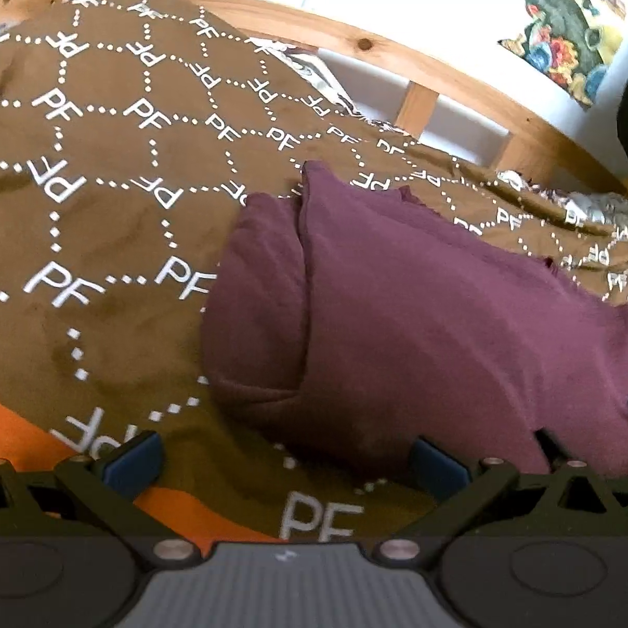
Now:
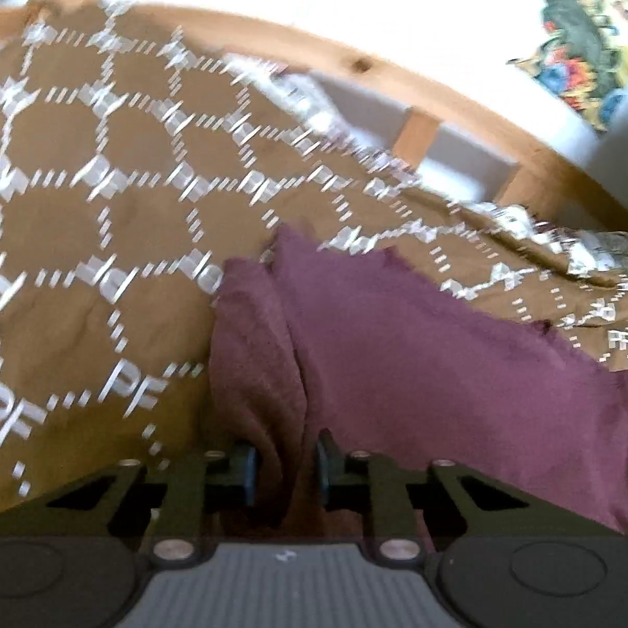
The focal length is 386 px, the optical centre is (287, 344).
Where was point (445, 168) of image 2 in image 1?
[443, 140]
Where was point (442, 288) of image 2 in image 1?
[455, 221]
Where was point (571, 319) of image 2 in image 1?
[570, 259]
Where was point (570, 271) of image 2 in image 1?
[566, 219]
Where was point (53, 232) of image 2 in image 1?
[109, 150]
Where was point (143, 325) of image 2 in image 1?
[193, 230]
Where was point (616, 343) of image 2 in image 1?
[615, 285]
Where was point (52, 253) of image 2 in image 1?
[108, 166]
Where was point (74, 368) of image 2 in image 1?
[130, 256]
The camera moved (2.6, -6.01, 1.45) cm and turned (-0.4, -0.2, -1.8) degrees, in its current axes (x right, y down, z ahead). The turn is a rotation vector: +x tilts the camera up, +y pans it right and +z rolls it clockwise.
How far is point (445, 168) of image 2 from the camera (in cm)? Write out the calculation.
In image 1: (443, 140)
Lens distortion: too large to triangulate
Estimated depth ≈ 50.5 cm
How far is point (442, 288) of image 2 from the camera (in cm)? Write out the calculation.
In image 1: (455, 221)
Lens distortion: too large to triangulate
Estimated depth ≈ 29.9 cm
